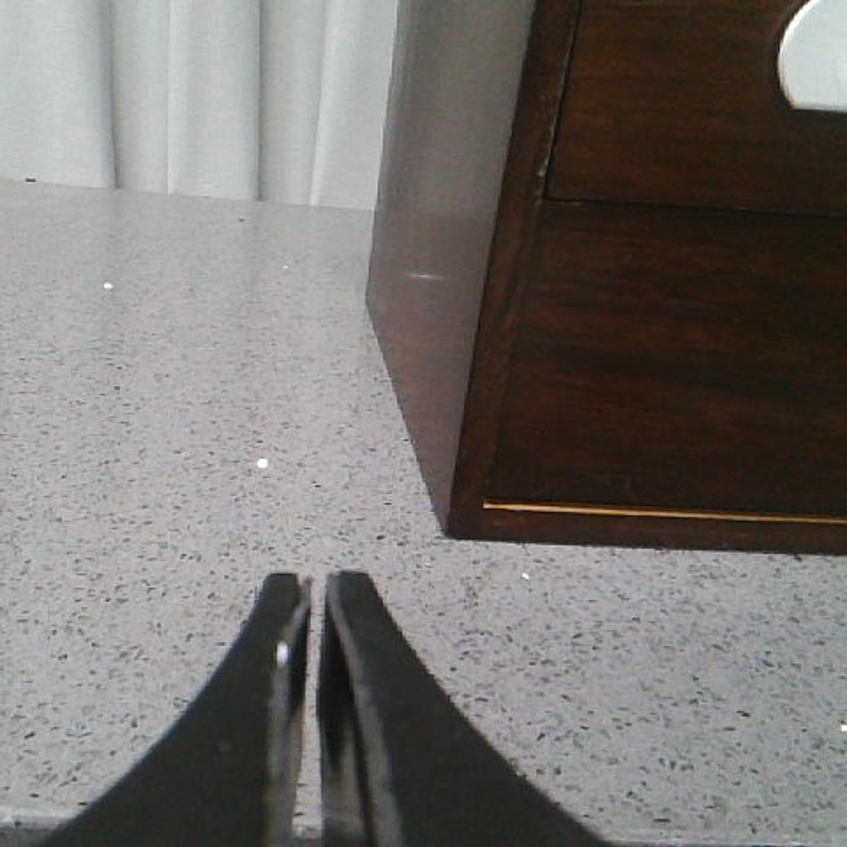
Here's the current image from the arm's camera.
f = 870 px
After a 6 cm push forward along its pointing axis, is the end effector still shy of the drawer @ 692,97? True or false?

true

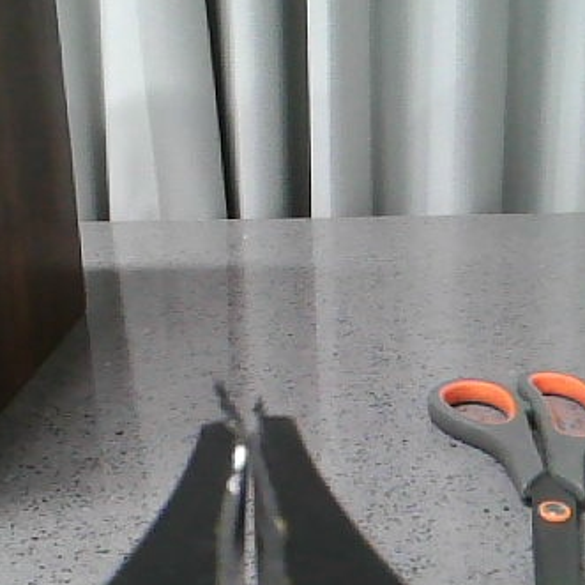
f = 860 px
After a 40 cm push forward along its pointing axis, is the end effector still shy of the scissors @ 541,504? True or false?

false

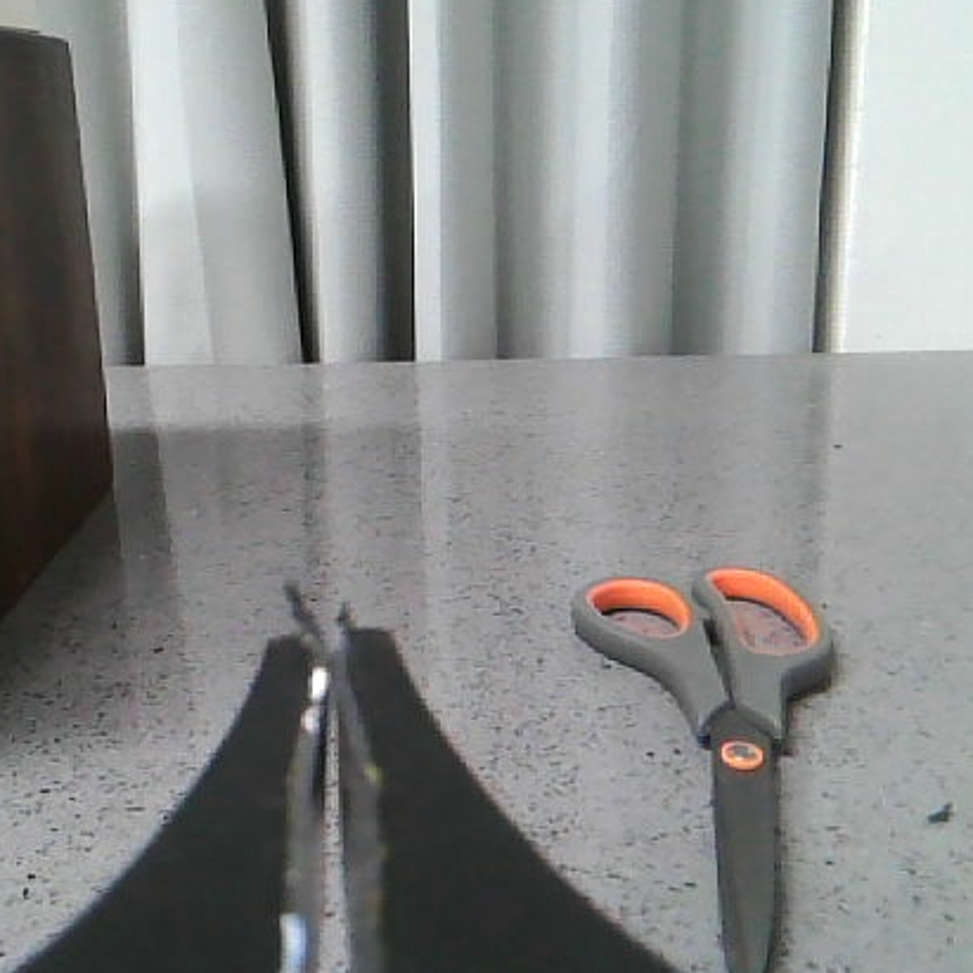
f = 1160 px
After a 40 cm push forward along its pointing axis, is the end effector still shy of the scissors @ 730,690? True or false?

false

